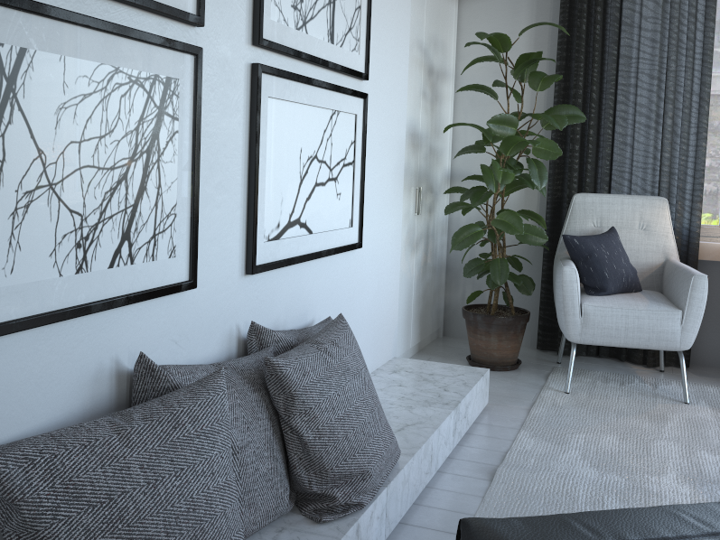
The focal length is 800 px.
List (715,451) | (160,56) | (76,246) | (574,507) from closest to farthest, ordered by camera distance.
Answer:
(76,246)
(160,56)
(574,507)
(715,451)

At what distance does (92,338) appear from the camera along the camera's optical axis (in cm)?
147

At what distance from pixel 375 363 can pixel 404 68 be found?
1140 millimetres

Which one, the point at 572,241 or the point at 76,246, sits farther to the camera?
the point at 572,241

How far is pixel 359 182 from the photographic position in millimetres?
2654

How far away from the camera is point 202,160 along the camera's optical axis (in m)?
1.77

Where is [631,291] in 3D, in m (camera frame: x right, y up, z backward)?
(1.19, -0.09, -3.53)

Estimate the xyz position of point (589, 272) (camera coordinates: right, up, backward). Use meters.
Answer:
(0.99, -0.01, -3.47)

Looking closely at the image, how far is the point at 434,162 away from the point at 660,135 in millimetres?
1079

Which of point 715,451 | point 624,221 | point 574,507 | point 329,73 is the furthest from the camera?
point 624,221

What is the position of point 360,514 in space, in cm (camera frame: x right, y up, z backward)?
(0, -54, -180)

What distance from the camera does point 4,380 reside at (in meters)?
1.28

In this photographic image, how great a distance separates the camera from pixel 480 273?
3.79m

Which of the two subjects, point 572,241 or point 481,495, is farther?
point 572,241

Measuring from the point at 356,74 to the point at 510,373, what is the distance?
1.72 meters

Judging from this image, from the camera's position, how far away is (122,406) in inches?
62.1

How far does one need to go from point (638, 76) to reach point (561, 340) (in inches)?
51.8

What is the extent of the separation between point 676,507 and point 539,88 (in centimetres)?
232

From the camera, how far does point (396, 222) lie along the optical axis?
3128 millimetres

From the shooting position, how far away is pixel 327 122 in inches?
93.0

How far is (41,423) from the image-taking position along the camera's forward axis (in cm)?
137

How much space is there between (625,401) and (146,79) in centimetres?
247

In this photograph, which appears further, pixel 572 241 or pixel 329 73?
pixel 572 241
